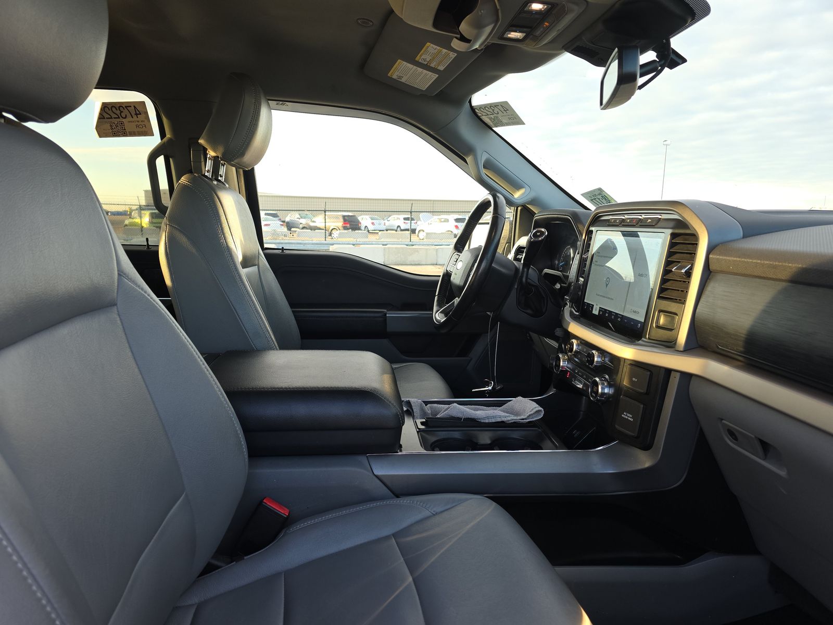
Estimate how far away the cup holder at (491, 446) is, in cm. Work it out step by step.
Opposite edges: (430, 443), (539, 444)
Actual size ≈ 20.0 cm
Size in pixels = sqrt((539 - 430)^2 + (444 - 443)^2) = 109 px
Focal length ≈ 550 px
Depth = focal length * actual size / size in pixels = 550 * 20.0 / 109 = 100.9 cm
